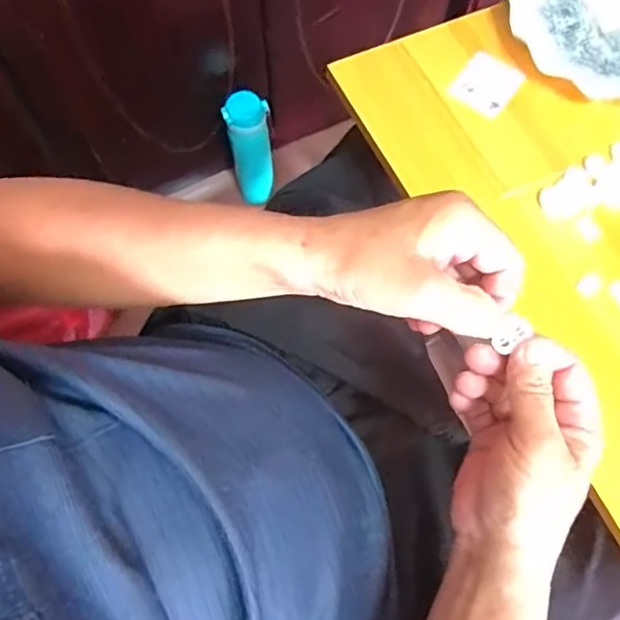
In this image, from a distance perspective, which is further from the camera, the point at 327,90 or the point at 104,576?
the point at 327,90

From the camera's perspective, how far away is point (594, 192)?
17.57 inches

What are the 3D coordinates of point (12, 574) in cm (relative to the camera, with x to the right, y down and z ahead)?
(-10.2, 9.1, 19.0)

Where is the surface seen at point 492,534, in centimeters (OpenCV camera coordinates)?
(9.5, 11.7, 27.8)

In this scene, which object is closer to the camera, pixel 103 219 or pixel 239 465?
pixel 239 465

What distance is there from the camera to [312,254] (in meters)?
0.296

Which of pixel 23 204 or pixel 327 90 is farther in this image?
pixel 327 90

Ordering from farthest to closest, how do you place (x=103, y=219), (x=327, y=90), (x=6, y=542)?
(x=327, y=90)
(x=103, y=219)
(x=6, y=542)

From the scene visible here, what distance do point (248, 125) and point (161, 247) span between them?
569 millimetres

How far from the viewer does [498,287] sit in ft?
0.992

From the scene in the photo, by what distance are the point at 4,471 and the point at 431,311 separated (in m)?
0.202

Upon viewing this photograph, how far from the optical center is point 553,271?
41.8 cm

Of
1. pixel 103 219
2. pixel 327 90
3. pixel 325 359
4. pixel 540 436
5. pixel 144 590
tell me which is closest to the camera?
pixel 144 590

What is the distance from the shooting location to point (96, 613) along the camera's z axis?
204 mm

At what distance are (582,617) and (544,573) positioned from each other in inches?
7.68

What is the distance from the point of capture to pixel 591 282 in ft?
1.354

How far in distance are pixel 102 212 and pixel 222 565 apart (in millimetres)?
206

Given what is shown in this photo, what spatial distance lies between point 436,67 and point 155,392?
0.377m

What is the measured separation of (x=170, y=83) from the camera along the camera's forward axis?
0.855 m

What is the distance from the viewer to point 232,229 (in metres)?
0.308

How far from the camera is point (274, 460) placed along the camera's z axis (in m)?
0.301

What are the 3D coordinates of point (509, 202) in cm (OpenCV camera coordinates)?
(16.5, -8.8, 44.6)

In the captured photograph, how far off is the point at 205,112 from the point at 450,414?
2.207 ft
